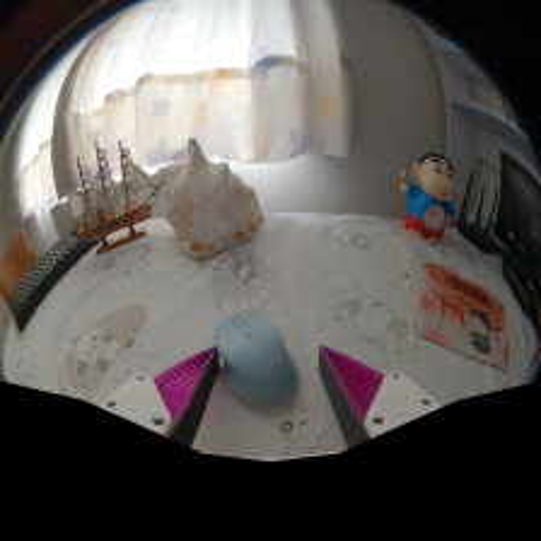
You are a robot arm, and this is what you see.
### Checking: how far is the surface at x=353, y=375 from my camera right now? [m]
Depth: 0.106 m.

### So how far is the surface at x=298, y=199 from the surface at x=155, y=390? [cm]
Just about 69.1 cm.

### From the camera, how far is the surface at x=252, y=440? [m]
It's roughly 0.129 m from the lens.

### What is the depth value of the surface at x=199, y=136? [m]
0.528 m or so.

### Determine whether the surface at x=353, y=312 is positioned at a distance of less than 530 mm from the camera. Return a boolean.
true

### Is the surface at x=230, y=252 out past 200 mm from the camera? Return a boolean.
true

